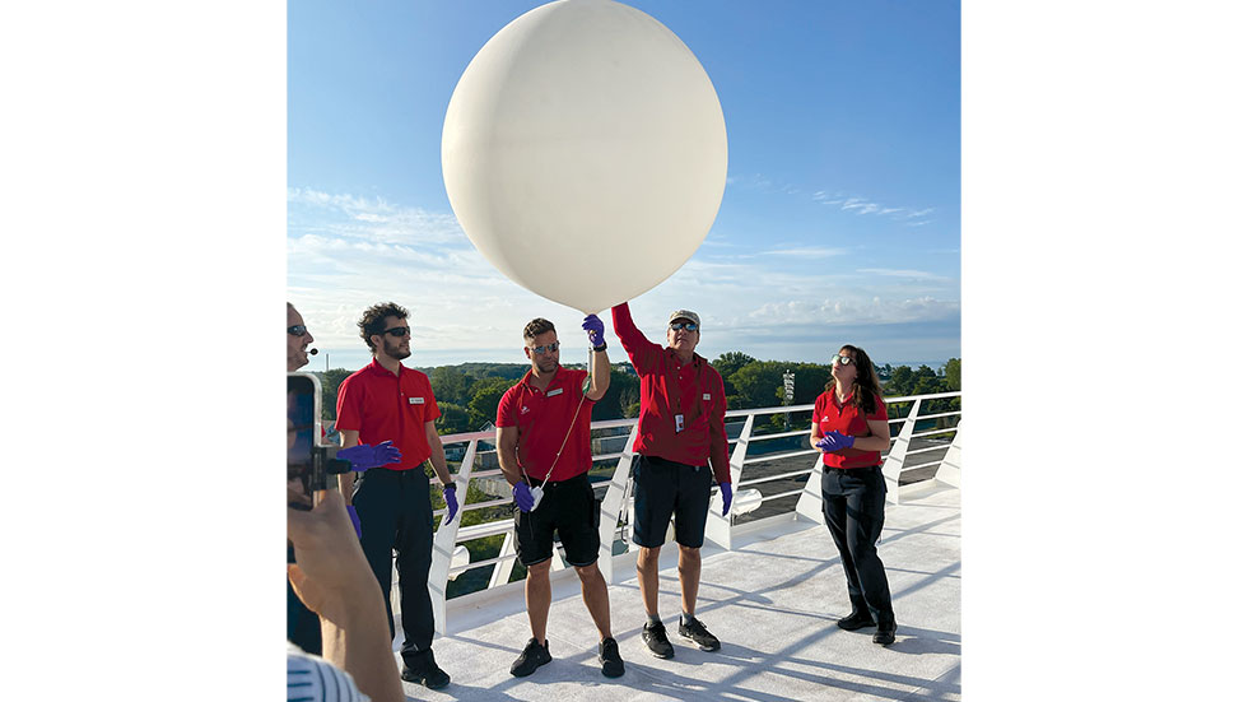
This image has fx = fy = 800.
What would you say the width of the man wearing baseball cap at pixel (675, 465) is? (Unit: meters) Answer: 0.50 m
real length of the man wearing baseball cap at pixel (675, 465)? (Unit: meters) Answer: 1.82 m
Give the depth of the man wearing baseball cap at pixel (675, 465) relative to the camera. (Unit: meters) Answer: 4.26 m
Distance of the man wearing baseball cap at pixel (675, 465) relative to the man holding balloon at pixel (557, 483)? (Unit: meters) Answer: 0.67 m
